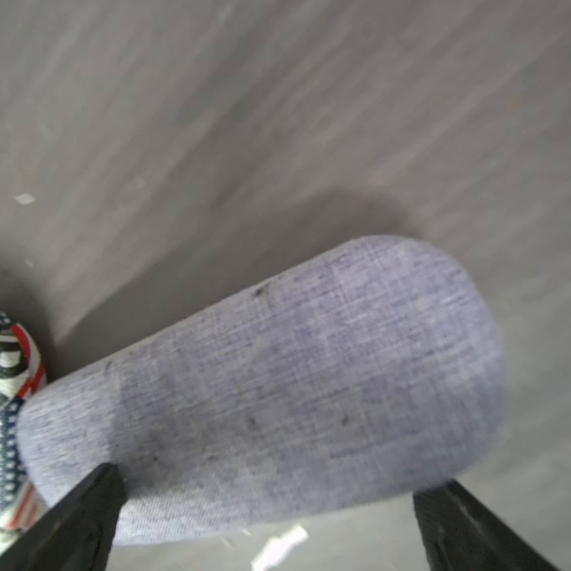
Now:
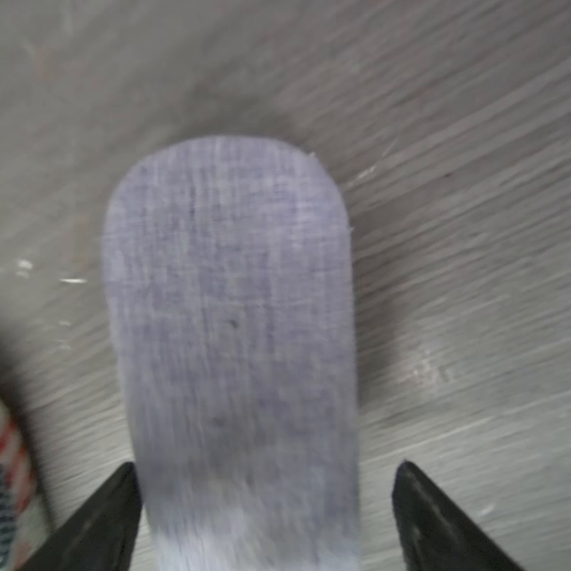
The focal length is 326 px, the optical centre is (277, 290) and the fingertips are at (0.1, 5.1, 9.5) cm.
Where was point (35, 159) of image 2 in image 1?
out of view
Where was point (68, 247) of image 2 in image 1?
[17, 170]
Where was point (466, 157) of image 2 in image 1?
out of view
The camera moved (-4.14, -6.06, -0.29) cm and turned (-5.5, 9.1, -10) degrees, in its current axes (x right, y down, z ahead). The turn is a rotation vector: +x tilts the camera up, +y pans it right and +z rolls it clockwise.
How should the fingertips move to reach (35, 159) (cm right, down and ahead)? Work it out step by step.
In image 1: out of view, so can't triangulate
Depth by eye: about 10.2 cm
Right of the camera: about -7.6 cm
Down from the camera: about -3.8 cm
Offset = (right, down, depth) - fingertips = (-7.6, -3.8, 10.2) - (0.1, 5.1, 9.5) = (-7.7, -8.9, 0.7) cm
Between the fingers? no
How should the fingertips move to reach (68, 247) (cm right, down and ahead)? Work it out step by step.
In image 1: (17, 170)
Lens distortion: small
Corrected for the turn = (17, 170) rotated by (5.5, -9.1, 10) degrees = (-64, 51)
Disparity in y = 51 - 247 = -196 px
Pixels from centre = 51 - 290 = -239 px
Depth = (focal length * move down - pixels from centre * move ahead) / disparity = (326 * (-6.06) - (-239) * (-0.29)) / (-196) = (-1975.56 - 69.31) / (-196) = -2044.87 / (-196) = 10.4 cm
Right of the camera = (x - centre x) * depth / focal length = (68 - 277) * 10.4 / 326 = -6.7 cm
Down from the camera = (y - centre y) * depth / focal length = (247 - 290) * 10.4 / 326 = -1.4 cm
Offset = (right, down, depth) - fingertips = (-6.7, -1.4, 10.4) - (0.1, 5.1, 9.5) = (-6.8, -6.5, 0.9) cm
Between the fingers? no
